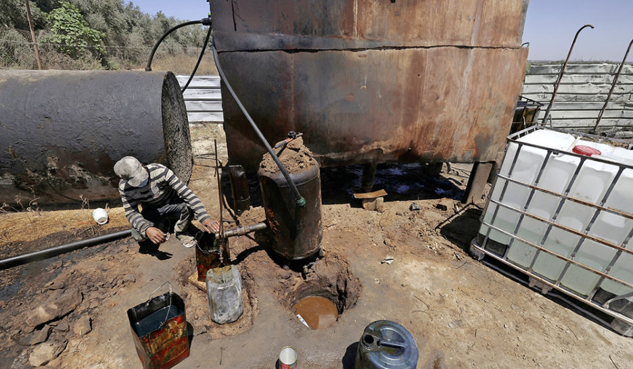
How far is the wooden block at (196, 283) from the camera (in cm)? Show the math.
Edges: (191, 274), (205, 291)
True size ≈ 28.8 cm
Apparent size = sqrt((205 - 191)^2 + (291 - 274)^2) = 22 px
Focal length ≈ 280 px
Depth = focal length * true size / apparent size = 280 * 28.8 / 22 = 366.5 cm
